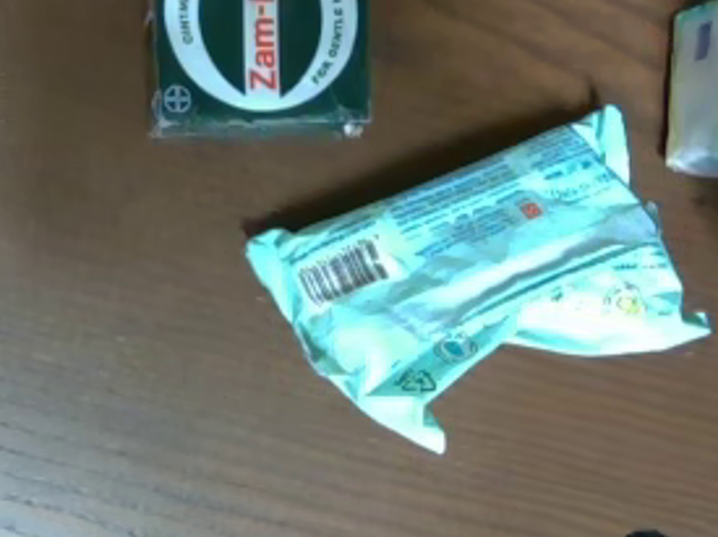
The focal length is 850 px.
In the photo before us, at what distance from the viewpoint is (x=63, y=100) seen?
0.800 ft

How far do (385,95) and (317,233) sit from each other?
0.055 m

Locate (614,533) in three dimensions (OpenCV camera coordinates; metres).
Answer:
(0.084, 0.090, 0.307)

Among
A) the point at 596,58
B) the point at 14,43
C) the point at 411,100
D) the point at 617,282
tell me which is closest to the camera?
the point at 14,43

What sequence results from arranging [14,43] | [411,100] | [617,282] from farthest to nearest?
1. [411,100]
2. [617,282]
3. [14,43]

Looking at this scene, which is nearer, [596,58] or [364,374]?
[364,374]

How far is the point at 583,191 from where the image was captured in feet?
0.872

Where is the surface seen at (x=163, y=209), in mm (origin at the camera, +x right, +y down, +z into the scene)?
(-60, -18, 254)

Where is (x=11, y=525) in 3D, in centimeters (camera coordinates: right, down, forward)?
(-10.4, 7.8, 24.0)

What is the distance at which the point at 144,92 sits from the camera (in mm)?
252

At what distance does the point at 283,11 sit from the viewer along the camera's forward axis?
0.241m

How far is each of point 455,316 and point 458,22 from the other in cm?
10.0

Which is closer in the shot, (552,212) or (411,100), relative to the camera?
(552,212)

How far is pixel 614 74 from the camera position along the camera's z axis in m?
0.304

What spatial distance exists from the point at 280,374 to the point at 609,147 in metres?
0.124

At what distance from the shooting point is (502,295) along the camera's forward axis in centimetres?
25.0

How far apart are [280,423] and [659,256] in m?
0.121

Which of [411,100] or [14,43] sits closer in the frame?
[14,43]

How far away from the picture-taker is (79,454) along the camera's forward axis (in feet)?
0.809

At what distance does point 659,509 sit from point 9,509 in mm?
217

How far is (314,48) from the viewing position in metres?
0.244

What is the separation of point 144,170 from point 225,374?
0.068 meters

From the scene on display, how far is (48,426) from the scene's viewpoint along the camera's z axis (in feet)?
0.798
